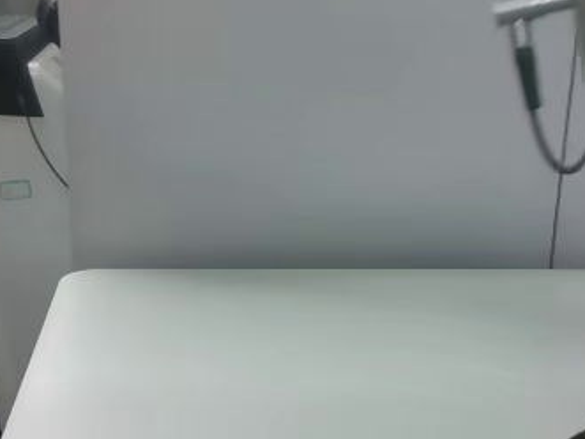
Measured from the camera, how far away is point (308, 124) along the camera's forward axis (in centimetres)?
81.3

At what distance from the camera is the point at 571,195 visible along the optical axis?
0.85 meters

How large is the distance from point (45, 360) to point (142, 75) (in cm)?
24.5

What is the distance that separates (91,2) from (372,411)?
1.234 feet

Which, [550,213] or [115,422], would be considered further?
[550,213]

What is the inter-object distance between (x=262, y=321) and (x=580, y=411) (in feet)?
0.74

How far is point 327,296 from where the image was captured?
0.77 m

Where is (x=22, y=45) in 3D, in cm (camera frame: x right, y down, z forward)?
(-39.5, -25.4, 160.3)

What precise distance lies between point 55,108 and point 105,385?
1066 mm

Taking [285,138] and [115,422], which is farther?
[285,138]

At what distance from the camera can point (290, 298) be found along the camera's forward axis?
0.77 m

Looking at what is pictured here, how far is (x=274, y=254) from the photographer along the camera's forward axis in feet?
2.76

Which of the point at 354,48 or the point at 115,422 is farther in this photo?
the point at 354,48

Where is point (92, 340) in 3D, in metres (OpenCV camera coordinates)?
(-0.127, 0.077, 0.680)

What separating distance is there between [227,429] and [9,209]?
117.4 cm

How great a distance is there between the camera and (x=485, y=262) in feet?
2.81

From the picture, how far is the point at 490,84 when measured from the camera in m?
0.82

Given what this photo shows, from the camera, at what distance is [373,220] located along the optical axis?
83.9cm

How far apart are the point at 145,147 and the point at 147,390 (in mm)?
255

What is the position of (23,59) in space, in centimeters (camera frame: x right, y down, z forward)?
(-39.2, -23.2, 159.7)

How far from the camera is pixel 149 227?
831mm
